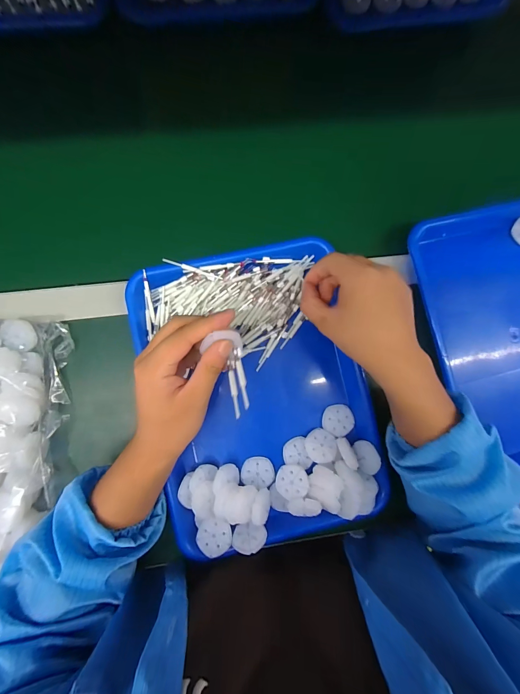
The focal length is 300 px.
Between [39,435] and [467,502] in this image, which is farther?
[39,435]

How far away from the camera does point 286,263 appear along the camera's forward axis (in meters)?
0.37

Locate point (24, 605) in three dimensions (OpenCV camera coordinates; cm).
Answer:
(-20.8, 22.8, 26.6)

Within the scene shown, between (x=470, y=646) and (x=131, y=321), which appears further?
(x=131, y=321)

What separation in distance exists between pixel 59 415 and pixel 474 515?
438 mm

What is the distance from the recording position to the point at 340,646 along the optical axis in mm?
246

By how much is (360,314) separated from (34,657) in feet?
1.29

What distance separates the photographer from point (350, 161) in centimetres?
70.6

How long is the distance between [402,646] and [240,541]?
0.17 meters

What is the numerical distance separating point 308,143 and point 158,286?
0.59 m

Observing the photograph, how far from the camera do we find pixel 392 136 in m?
0.64

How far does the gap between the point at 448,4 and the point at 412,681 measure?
0.72 meters

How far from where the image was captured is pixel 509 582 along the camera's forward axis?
25.4 cm

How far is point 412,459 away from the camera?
295 millimetres

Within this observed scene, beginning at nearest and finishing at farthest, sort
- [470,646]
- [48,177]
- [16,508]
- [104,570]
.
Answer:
[470,646], [104,570], [16,508], [48,177]

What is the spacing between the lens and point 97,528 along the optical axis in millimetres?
271

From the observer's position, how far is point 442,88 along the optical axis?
0.56 m

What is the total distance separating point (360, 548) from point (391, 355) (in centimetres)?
22.8

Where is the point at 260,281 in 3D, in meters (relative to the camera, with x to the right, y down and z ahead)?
(0.001, -0.078, 0.356)

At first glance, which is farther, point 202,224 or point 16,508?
point 202,224

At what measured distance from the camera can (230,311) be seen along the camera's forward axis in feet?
0.89

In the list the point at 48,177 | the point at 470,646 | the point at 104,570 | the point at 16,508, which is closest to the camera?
the point at 470,646

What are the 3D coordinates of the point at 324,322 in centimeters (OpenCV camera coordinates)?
(6.5, -2.4, 30.7)
